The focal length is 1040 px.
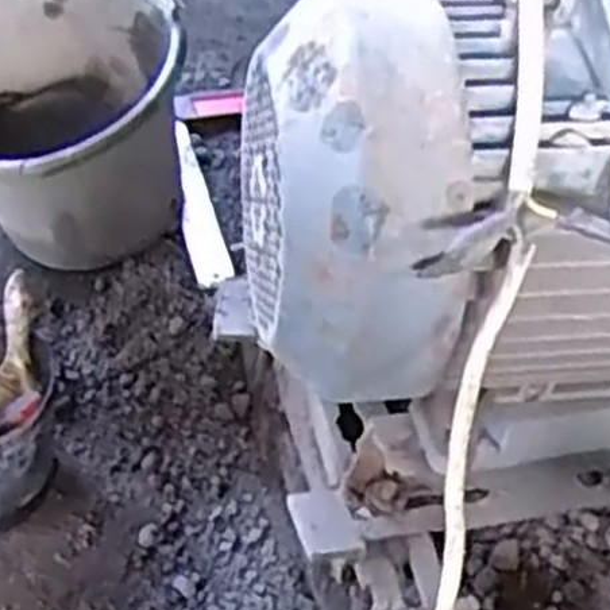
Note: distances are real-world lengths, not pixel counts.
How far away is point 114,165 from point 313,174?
1.610 feet

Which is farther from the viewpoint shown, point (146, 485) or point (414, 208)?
point (146, 485)

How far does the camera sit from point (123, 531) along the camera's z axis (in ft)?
2.861

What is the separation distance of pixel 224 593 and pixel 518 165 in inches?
18.96

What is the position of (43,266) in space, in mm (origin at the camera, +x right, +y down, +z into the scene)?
(-266, -39, 1051)

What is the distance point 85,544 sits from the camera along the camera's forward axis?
85.9 centimetres

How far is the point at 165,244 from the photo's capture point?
3.484 ft

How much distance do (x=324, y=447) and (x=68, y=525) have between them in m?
0.252

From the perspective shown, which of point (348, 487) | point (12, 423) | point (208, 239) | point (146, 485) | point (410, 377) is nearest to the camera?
point (410, 377)

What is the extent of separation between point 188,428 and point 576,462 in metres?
0.358

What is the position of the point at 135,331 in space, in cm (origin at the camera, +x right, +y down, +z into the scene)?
(-16.6, 2.6, 101.2)

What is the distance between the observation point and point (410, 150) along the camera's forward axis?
19.45 inches

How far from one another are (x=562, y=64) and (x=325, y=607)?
0.457 metres

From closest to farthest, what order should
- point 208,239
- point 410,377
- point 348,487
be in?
point 410,377 → point 348,487 → point 208,239

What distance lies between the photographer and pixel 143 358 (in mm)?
991

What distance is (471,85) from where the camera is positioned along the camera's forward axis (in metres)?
0.511

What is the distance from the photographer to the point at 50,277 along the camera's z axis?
1.052 m

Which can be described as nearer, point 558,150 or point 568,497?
point 558,150

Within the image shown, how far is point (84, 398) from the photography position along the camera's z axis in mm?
960

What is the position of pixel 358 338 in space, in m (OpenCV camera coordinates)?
(0.026, 0.017, 0.523)

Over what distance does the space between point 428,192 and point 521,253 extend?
52mm

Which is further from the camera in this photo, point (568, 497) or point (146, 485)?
point (146, 485)

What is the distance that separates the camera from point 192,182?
110.8 cm
